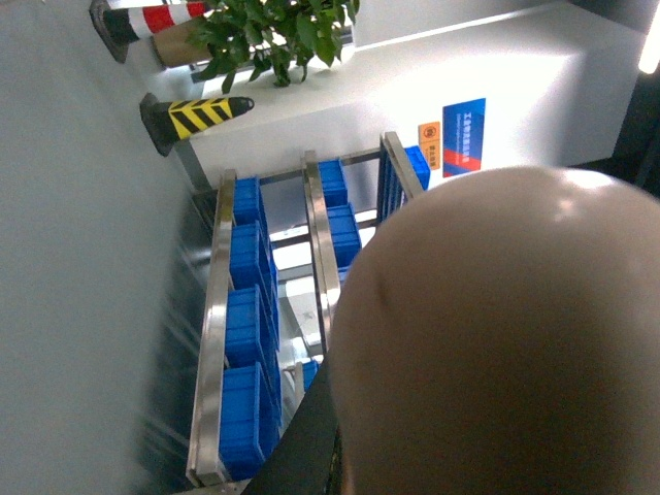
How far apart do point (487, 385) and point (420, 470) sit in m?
0.017

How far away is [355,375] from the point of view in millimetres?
71

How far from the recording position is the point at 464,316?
0.203 feet

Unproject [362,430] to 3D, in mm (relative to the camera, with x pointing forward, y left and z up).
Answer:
(69, -4, -29)

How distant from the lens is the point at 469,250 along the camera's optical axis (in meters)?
0.065

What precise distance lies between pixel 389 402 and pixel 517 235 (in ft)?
0.108

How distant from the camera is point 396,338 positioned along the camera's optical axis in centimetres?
6.6

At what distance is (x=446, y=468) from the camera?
61mm

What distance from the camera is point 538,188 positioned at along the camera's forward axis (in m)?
0.069

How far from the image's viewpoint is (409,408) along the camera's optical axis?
0.208 feet

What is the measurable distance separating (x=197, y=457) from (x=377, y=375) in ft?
5.408

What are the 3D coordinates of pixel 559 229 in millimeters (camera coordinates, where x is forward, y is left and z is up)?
(63, -33, 4)

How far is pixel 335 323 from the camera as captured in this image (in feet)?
0.256

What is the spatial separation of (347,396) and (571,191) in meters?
0.050

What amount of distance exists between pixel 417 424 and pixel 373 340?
14 millimetres

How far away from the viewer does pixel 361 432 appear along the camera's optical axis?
6.9 centimetres

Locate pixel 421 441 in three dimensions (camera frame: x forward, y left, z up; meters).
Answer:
(0.063, -0.012, -0.028)
